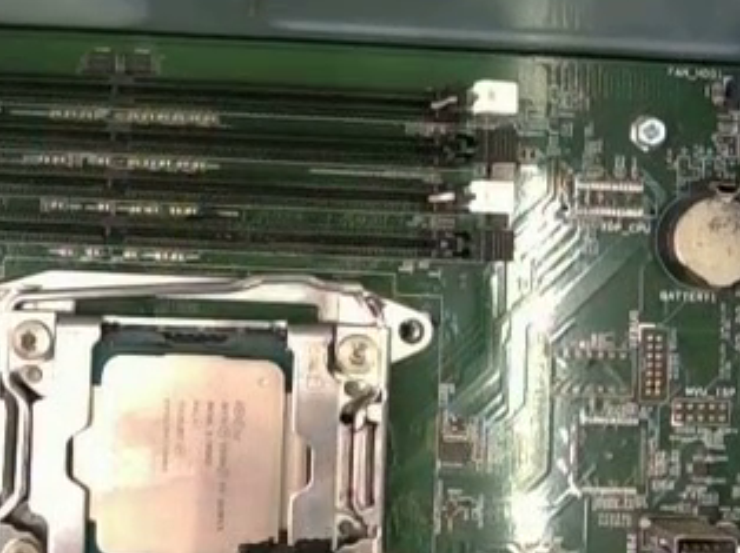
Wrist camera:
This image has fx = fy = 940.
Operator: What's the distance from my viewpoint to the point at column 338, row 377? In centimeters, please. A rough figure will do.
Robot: About 20 cm.
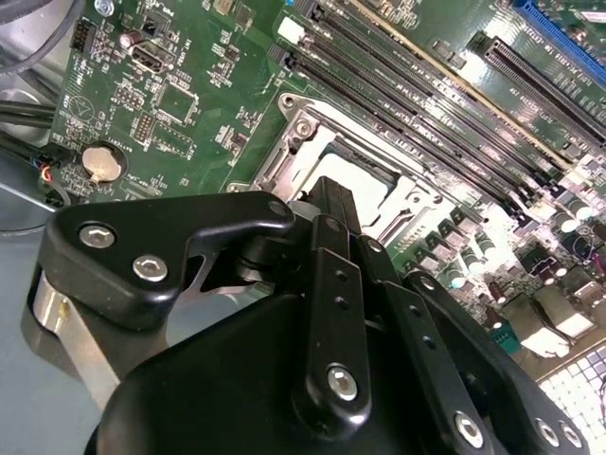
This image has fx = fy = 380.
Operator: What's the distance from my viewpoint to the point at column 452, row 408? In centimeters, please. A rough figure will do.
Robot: About 7 cm.
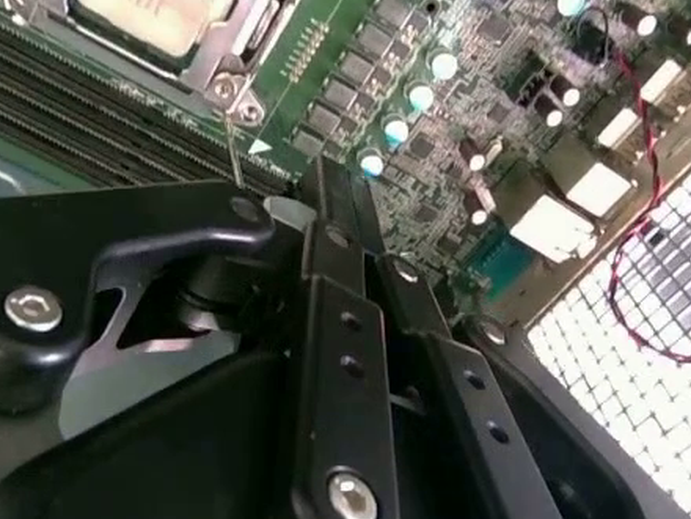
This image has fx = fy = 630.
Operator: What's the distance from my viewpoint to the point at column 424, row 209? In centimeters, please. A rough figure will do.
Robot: About 24 cm.
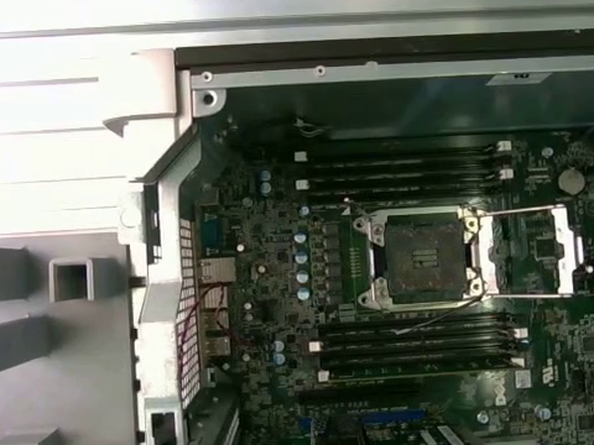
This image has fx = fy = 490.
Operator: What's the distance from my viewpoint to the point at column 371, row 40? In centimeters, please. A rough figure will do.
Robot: About 22 cm.
